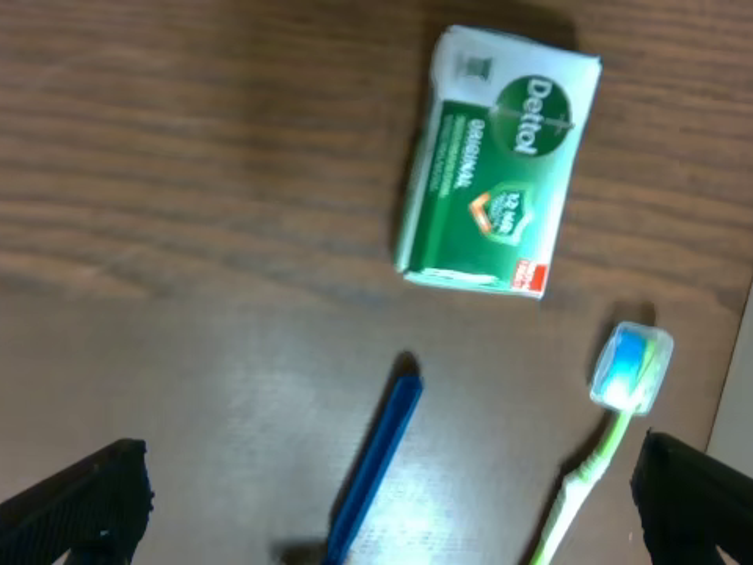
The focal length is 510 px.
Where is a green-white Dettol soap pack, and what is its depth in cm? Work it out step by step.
Pixel: (512, 85)
Opposite edges: (460, 288), (523, 39)
Span in the image = √((523 − 460)² + (288 − 39)²) = 257 px
Actual span ≈ 8.7 cm
Distance from the camera = focal length × actual span / span in the image = 510 × 8.7 / 257 = 17.3 cm
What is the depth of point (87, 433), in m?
0.214
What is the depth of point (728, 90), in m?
0.203
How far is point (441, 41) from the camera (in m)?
0.174
